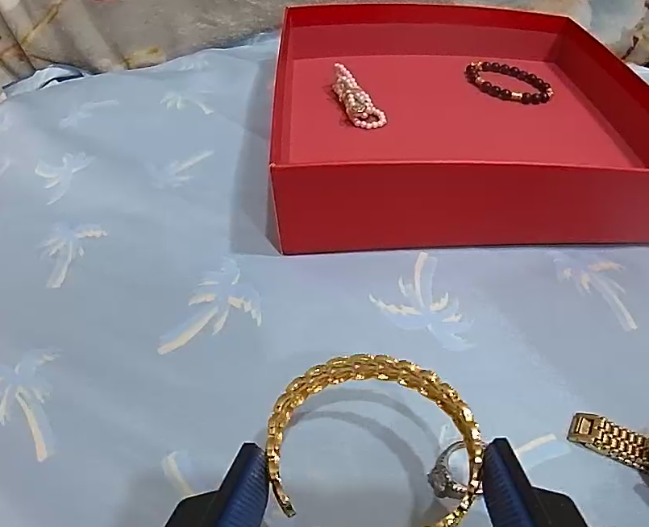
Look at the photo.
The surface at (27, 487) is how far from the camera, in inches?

Approx. 5.2 in.

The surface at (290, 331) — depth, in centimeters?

Approx. 18.7 cm.

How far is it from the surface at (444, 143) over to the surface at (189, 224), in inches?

Approx. 6.2 in.

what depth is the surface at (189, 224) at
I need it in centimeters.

Approx. 24.4 cm.

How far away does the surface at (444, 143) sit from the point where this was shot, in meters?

Approx. 0.293 m.

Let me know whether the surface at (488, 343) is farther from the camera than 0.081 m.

Yep.

